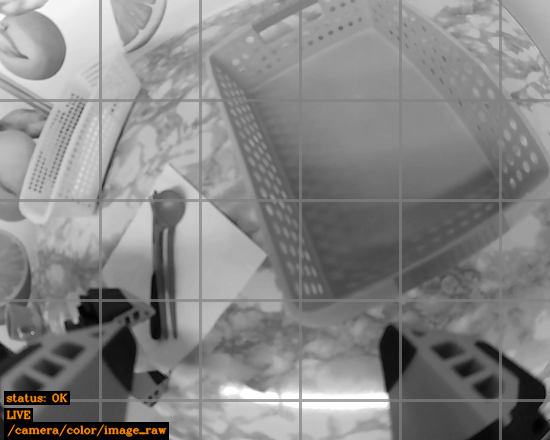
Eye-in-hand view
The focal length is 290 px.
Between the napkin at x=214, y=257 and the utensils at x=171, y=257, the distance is 2.4 inches.
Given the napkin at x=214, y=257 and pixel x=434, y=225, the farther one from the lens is the napkin at x=214, y=257.
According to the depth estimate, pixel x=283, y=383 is 8.9 inches from the camera.
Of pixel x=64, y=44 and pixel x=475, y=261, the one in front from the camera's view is pixel x=475, y=261.
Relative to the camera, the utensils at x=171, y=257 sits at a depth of 12.7 inches.
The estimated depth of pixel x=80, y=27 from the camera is 18.1 inches.
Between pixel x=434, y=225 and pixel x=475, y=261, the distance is 2.0 inches.
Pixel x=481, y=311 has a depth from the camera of 6.5 inches.
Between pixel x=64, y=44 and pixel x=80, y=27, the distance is 3.2 inches.
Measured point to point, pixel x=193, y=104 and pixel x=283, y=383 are 14.7 inches apart.
